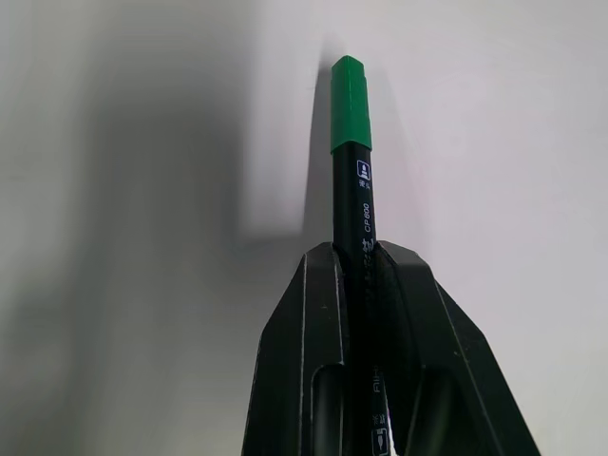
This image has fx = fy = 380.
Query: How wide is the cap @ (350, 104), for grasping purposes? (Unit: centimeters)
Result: Around 1.1 cm, I'd say.
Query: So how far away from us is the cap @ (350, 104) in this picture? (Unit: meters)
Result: 0.107 m, roughly.
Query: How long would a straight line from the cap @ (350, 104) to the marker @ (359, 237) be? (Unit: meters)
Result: Somewhere around 0.041 m.
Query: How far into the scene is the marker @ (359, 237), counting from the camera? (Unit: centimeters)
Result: Around 9.1 cm.
